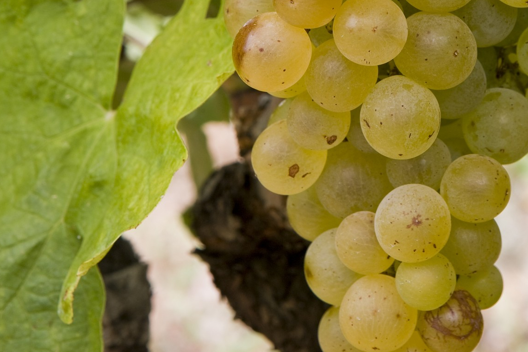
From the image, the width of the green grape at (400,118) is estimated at 1.5 cm.
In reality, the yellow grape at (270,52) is 1.5 cm wide.
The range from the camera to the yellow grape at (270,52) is 17.0 cm.
